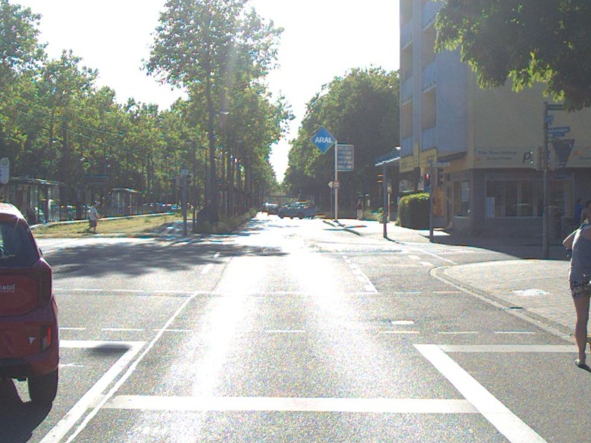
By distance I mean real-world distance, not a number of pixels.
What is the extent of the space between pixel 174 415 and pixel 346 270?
50.2 feet

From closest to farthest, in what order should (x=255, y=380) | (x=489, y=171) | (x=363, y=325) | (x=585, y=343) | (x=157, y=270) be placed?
(x=255, y=380) → (x=585, y=343) → (x=363, y=325) → (x=157, y=270) → (x=489, y=171)

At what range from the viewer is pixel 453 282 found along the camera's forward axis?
61.4 ft

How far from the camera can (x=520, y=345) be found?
35.1ft

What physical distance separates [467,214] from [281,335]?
36844 mm

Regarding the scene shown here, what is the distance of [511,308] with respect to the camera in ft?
47.4

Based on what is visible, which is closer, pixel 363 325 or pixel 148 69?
pixel 363 325

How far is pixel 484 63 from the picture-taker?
63.9 feet

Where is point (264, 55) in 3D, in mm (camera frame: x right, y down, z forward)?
(-1800, -9116, 55545)

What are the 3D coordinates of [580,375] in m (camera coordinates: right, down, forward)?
(2.60, 1.34, 8.81)

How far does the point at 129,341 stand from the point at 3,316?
3942mm

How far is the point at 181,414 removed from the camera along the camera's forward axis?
7.15 m

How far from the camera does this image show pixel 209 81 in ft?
179

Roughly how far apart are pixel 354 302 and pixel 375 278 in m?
4.74

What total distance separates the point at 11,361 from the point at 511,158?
3997 centimetres

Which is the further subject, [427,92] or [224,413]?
[427,92]

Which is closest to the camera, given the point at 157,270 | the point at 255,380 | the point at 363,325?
the point at 255,380

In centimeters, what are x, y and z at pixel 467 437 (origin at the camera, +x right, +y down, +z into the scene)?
(117, 140, 658)

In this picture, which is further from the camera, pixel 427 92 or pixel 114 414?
pixel 427 92

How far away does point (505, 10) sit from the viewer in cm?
1672

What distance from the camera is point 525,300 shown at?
1520 centimetres

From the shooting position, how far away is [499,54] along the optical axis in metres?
17.8

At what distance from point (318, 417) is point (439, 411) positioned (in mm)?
987
